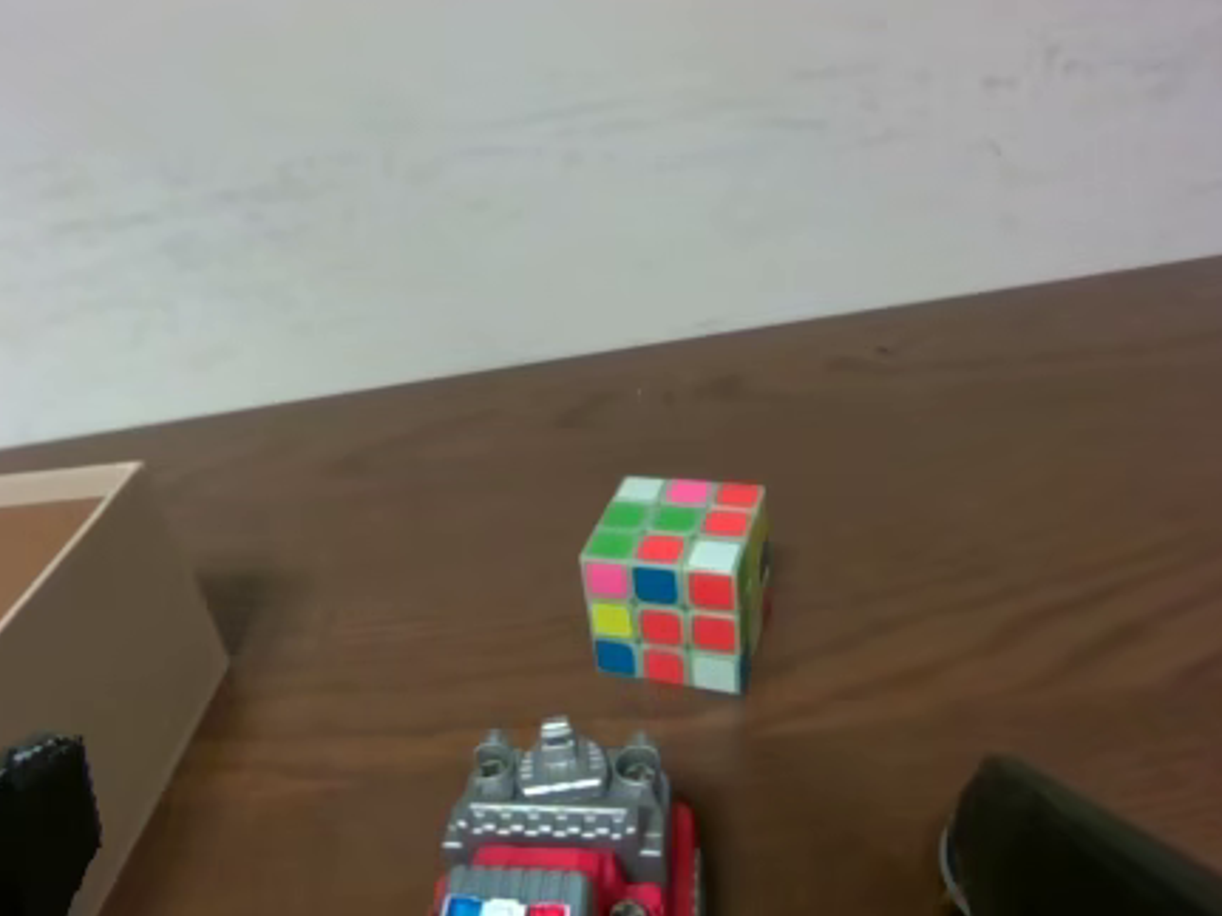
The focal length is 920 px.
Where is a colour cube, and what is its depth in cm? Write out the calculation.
Location: (679, 543)
Opposite edges: (668, 680), (681, 479)
Size in the image = √((681 − 668)² + (680 − 479)²) = 201 px
Physical size ≈ 7.4 cm
Distance = focal length × physical size / size in the image = 920 × 7.4 / 201 = 33.9 cm
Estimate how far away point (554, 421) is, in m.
0.541
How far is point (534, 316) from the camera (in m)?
0.605
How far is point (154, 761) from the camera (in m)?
0.334
